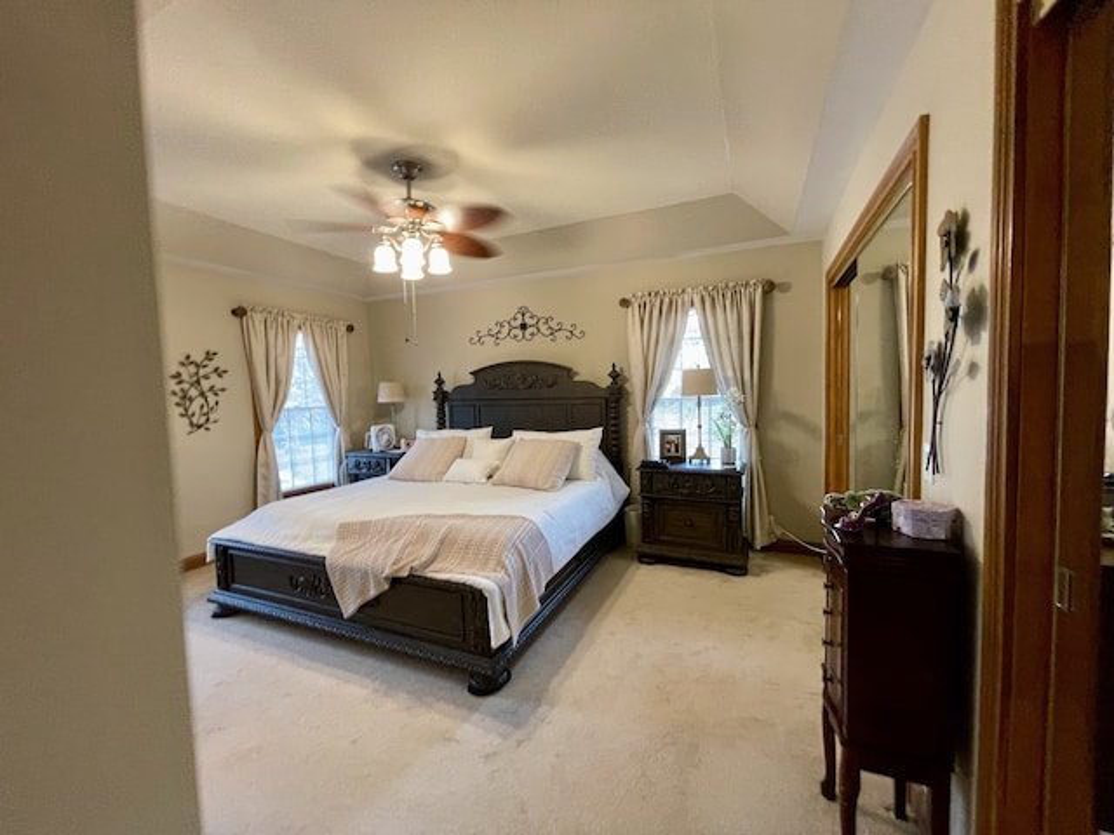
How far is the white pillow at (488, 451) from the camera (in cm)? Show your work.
Edge pixels: (470, 451), (508, 451)
True size ≈ 32.1 cm
Apparent size = 508 − 470 = 38 px
Focal length ≈ 470 px
Depth = focal length × true size / apparent size = 470 × 32.1 / 38 = 397.0 cm
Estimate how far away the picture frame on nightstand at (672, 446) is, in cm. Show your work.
Edge pixels: (672, 428), (672, 463)
True size ≈ 29.2 cm
Apparent size = 463 − 428 = 35 px
Depth = focal length × true size / apparent size = 470 × 29.2 / 35 = 392.1 cm
